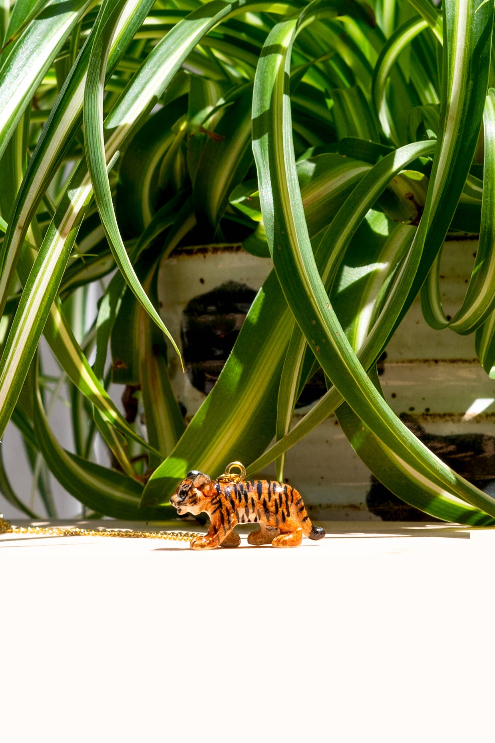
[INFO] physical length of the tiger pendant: 1.2 inches.
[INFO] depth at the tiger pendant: 8.5 inches.
